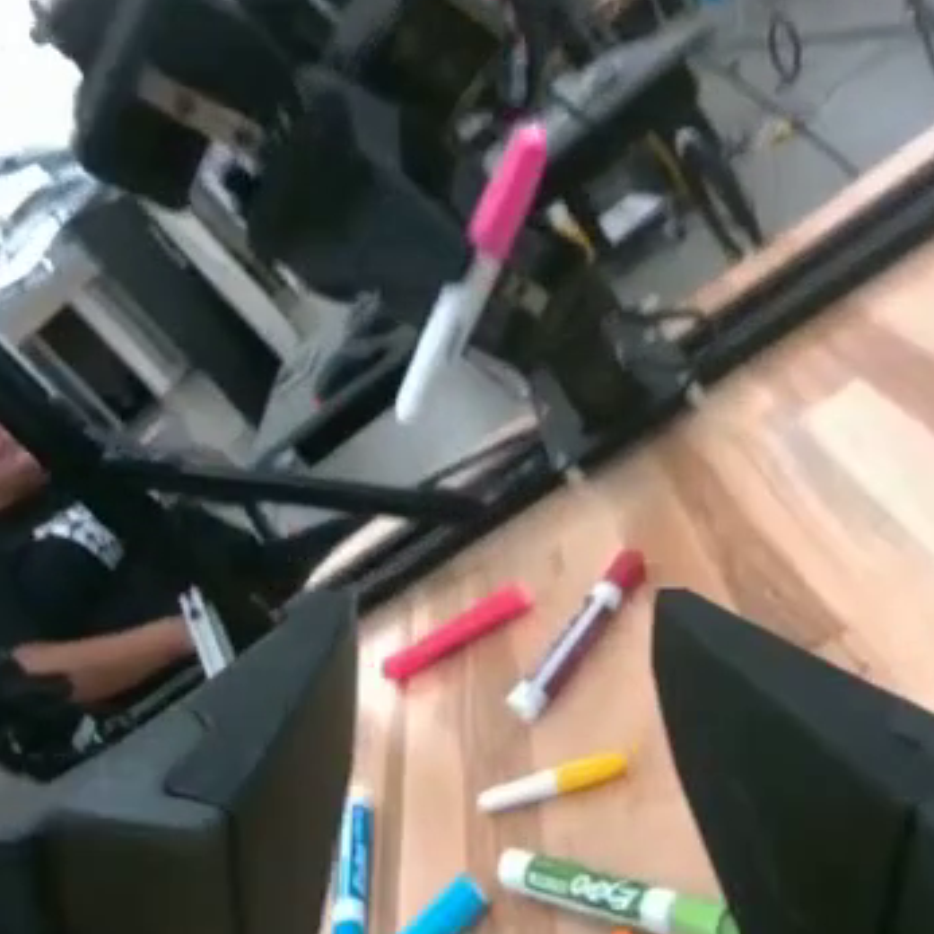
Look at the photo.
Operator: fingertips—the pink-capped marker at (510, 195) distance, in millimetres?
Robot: 155 mm.
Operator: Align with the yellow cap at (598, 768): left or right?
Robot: Right.
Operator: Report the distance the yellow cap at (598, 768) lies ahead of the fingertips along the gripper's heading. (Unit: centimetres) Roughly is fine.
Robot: 24 cm.
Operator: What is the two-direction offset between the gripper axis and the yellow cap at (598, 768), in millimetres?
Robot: Right 75 mm; down 224 mm.
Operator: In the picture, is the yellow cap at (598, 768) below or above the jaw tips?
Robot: Below.
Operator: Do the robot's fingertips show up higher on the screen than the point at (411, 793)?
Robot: Yes.
